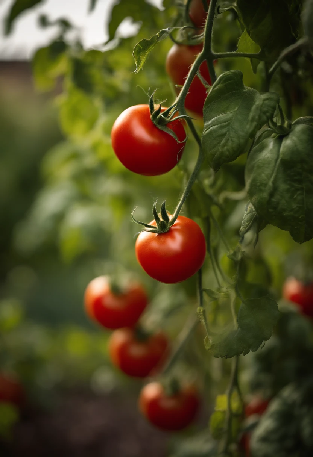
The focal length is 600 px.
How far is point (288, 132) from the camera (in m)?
0.450
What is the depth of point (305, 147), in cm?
44.0
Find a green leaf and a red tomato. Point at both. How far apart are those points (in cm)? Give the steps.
Green leaf: at (233, 117), depth ≈ 44.4 cm
Red tomato: at (146, 142), depth ≈ 46.8 cm
Offset across the image ≈ 6.6 cm
Depth offset = 46.8 - 44.4 = 2.4 cm
Straight-line distance = √(offset across the image² + depth offset²) = √(6.6² + 2.4²) = 7.0 cm
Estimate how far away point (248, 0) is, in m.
0.473
